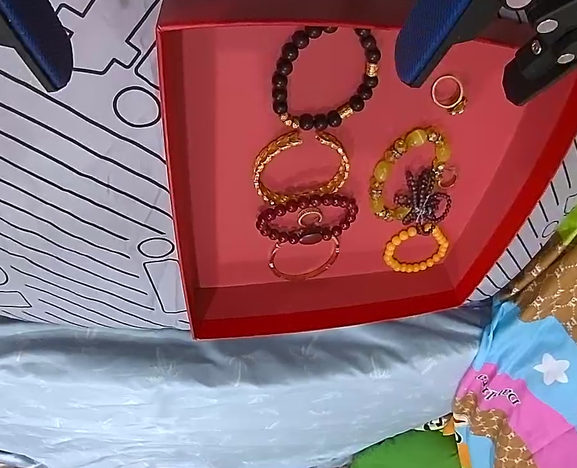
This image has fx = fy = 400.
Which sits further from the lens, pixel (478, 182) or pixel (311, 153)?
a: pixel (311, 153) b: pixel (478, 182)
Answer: b
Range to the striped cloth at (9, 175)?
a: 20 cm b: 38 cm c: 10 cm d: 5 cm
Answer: a
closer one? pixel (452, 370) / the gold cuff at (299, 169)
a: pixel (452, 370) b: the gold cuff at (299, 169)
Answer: b
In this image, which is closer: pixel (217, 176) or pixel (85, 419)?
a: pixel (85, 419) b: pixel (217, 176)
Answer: b
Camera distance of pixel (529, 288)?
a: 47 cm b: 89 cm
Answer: a
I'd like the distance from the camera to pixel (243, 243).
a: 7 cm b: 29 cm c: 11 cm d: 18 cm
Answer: b
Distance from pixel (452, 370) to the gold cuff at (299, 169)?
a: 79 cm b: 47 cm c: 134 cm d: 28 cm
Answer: b
